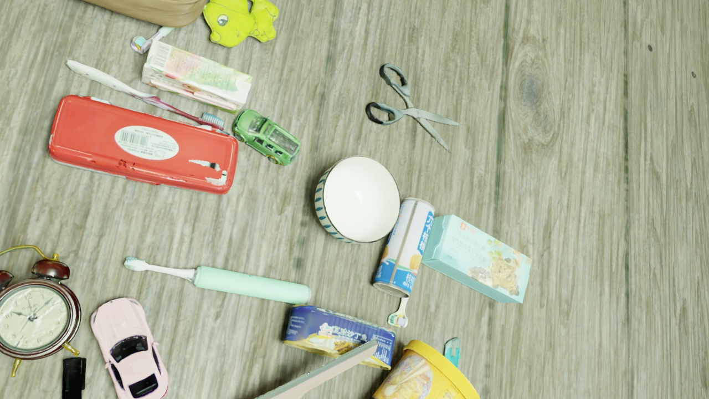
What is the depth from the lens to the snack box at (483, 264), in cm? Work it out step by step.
Edge pixels: (429, 234), (527, 283)
Actual size across the line of sight ≈ 16.7 cm
Size in pixels = √((527 - 429)² + (283 - 234)²) = 110 px
Focal length ≈ 510 px
Depth = focal length × actual size / size in pixels = 510 × 16.7 / 110 = 77.4 cm
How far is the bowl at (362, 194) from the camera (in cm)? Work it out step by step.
Edge pixels: (356, 156), (356, 243)
Actual size across the line of sight ≈ 11.7 cm
Size in pixels = 243 - 156 = 87 px
Depth = focal length × actual size / size in pixels = 510 × 11.7 / 87 = 68.6 cm
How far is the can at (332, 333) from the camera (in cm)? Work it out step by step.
Edge pixels: (287, 322), (393, 351)
Actual size across the line of sight ≈ 13.9 cm
Size in pixels = √((393 - 287)² + (351 - 322)²) = 110 px
Depth = focal length × actual size / size in pixels = 510 × 13.9 / 110 = 64.4 cm
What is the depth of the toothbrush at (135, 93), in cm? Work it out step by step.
Edge pixels: (66, 62), (223, 128)
Actual size across the line of sight ≈ 20.4 cm
Size in pixels = √((223 - 66)² + (128 - 62)²) = 170 px
Depth = focal length × actual size / size in pixels = 510 × 20.4 / 170 = 61.2 cm
